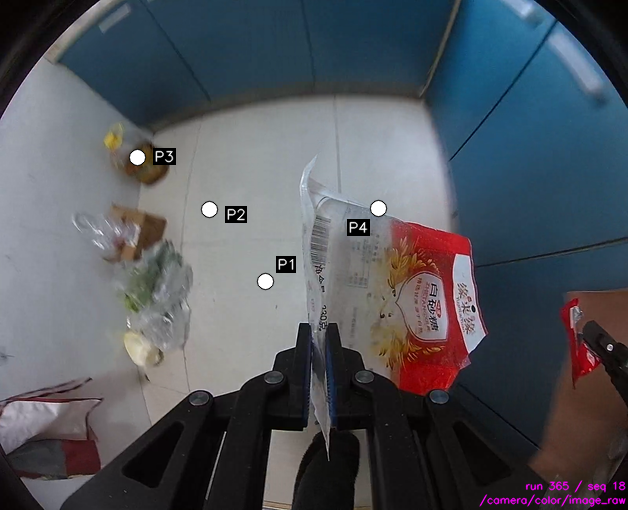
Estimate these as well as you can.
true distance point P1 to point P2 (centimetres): 35.1
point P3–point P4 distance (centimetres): 92.1
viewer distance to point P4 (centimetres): 74.6
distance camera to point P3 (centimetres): 66.8
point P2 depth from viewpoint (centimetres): 81.0
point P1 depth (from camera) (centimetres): 76.5
